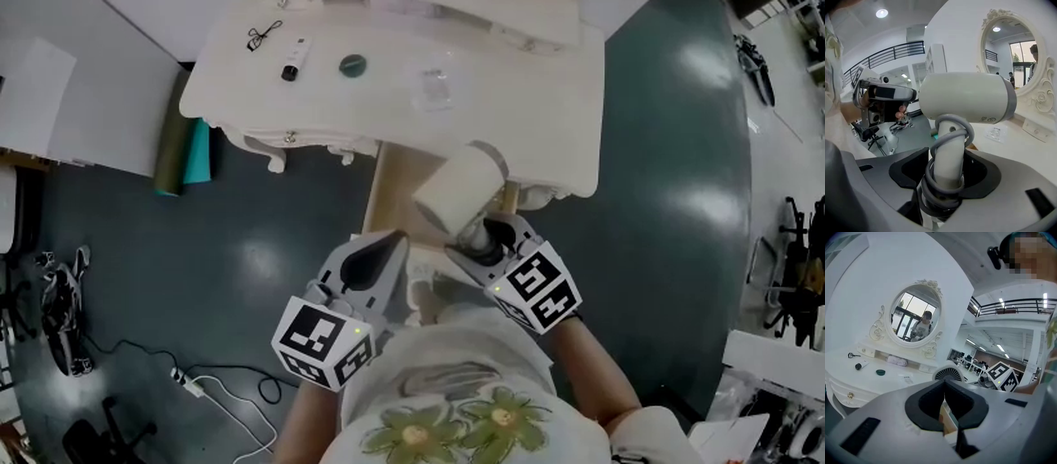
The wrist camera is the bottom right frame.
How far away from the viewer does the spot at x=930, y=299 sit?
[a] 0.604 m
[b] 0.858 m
a
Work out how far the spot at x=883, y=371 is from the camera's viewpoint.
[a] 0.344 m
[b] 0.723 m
a
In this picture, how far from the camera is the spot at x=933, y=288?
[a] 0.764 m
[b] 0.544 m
b
